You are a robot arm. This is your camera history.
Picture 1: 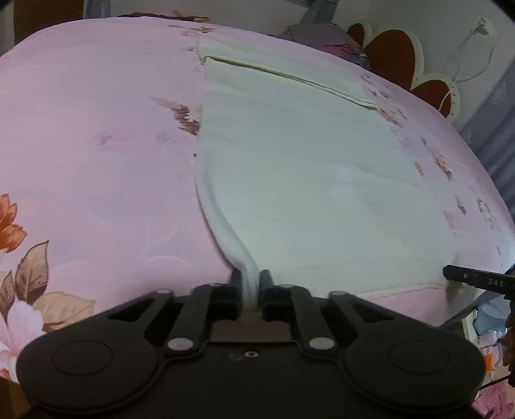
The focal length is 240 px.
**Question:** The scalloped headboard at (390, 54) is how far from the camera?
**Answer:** ~123.8 centimeters.

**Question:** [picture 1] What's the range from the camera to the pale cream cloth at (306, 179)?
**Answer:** ~22.6 centimeters.

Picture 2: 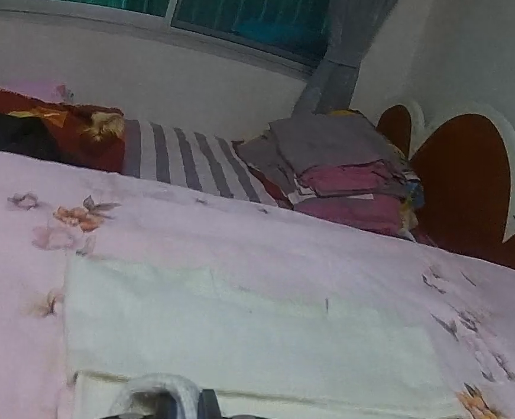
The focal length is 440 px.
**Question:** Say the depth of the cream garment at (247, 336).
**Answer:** ~39.4 centimeters.

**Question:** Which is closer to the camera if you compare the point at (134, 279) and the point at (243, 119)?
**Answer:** The point at (134, 279).

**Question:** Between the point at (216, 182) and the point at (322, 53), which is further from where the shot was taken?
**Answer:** The point at (322, 53).

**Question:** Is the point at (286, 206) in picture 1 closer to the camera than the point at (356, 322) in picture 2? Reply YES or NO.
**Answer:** YES.

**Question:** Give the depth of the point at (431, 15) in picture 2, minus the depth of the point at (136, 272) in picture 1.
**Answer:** 193.7 centimeters.

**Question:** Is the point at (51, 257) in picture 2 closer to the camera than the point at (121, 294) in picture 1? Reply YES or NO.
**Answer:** NO.

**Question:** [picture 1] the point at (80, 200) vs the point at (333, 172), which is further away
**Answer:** The point at (333, 172).

